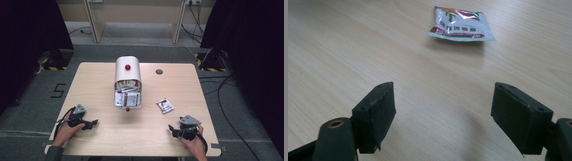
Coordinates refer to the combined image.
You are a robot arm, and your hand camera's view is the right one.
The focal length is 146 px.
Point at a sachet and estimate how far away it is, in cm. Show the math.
Position in the image: (460, 23)
Opposite edges: (435, 22), (490, 29)
Apparent size = sqrt((490 - 435)^2 + (29 - 22)^2) = 55 px
Physical size ≈ 6.7 cm
Depth = focal length * physical size / apparent size = 146 * 6.7 / 55 = 17.8 cm
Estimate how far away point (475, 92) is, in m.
0.134
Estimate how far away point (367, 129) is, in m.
0.064
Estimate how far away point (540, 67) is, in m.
0.156
